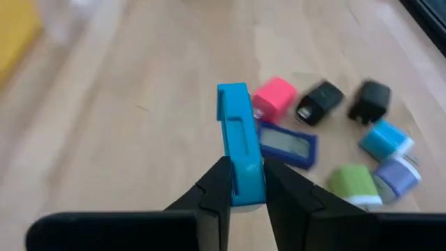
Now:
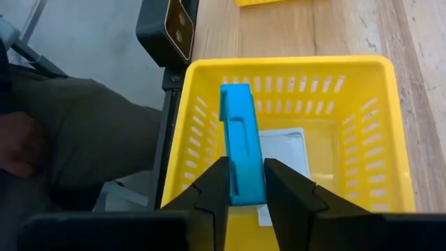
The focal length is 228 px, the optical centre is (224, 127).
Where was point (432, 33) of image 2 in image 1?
[32, 143]
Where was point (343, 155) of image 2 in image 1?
out of view
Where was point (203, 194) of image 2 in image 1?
on the gripper
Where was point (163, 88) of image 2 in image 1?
out of view
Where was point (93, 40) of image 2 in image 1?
out of view
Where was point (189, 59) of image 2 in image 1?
out of view
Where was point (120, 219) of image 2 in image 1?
on the gripper
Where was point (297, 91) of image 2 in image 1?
out of view
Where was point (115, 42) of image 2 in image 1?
out of view
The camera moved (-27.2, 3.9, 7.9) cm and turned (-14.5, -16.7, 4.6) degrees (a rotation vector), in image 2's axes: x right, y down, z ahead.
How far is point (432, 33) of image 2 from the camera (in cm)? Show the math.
In image 1: (32, 143)
Lens distortion: small
Without the rotation = (32, 143) rotated by (14.5, 16.7, -4.6) degrees = (124, 97)
Shift in x = 124 − 432 = -308 px
Pixels from centre = 124 − 224 = -100 px
Depth = (focal length × move right − pixels from centre × move ahead) / shift = (228 × (-27.2) − (-100) × 7.9) / (-308) = (-6201.6 − (-790)) / (-308) = -5411.6 / (-308) = 17.6 cm
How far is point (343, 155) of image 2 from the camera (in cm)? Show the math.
In image 1: out of view, so can't triangulate
Estimated depth ≈ 15.4 cm
